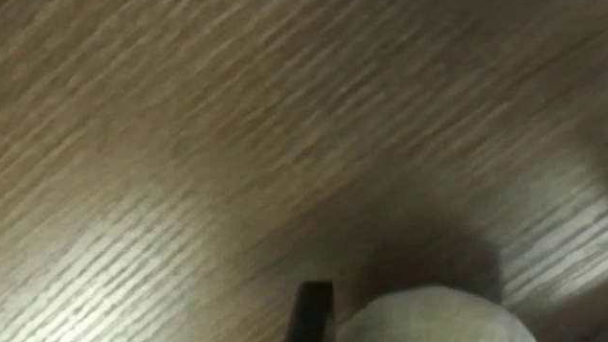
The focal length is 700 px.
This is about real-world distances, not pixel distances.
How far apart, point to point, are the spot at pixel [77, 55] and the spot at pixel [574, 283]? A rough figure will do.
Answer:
0.12 m.
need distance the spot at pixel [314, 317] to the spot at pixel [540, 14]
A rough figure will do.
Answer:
0.08 m.
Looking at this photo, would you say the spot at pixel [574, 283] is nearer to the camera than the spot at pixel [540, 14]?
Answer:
No.
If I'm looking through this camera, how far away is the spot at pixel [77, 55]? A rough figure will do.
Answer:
0.15 m.
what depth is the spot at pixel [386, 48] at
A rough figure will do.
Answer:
0.14 m.
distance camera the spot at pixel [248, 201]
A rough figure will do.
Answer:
0.16 m.
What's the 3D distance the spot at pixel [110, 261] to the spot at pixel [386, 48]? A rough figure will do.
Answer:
0.08 m.
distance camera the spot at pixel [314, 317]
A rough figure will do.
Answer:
0.14 m.
